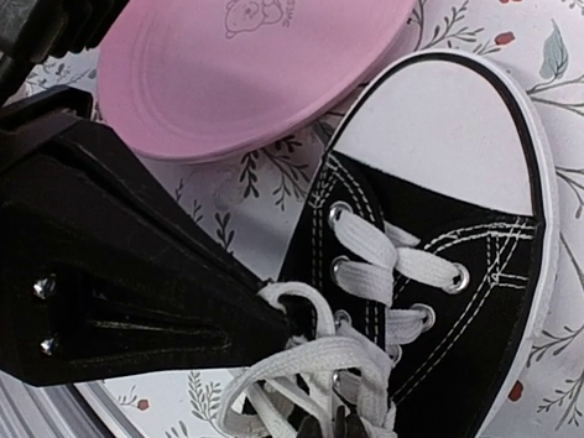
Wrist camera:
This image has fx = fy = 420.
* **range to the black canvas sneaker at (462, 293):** 117 millimetres
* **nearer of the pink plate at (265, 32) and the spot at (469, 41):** The spot at (469, 41)
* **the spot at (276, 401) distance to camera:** 109 millimetres
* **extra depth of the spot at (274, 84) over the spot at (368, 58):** 46 millimetres
